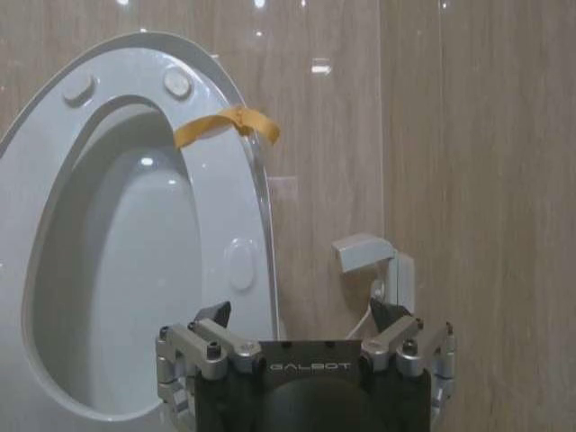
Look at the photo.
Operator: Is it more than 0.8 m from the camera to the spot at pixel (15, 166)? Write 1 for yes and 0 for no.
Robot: 0
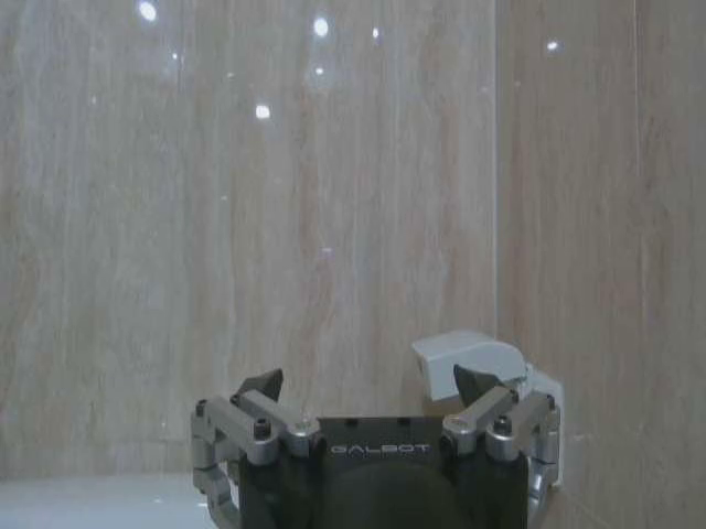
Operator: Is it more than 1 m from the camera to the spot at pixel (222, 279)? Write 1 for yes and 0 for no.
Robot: 0
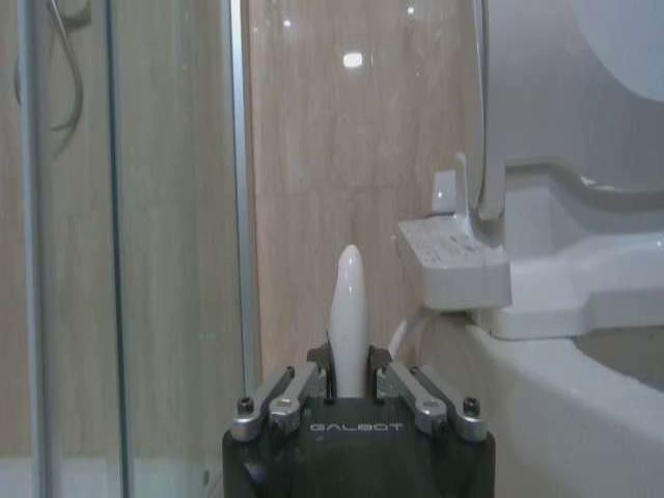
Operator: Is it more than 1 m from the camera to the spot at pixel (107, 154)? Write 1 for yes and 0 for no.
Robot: 0
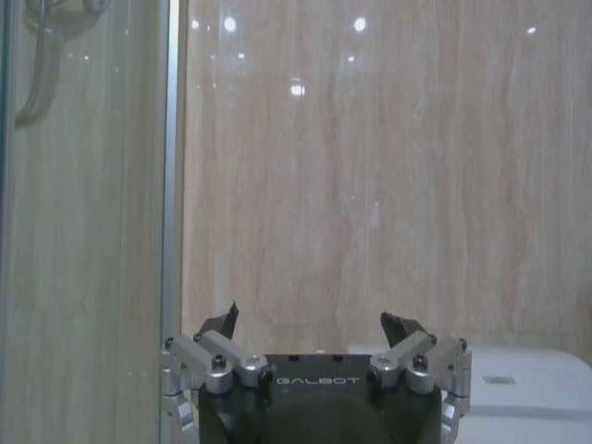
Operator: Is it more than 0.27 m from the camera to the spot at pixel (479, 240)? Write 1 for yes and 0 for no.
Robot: 1
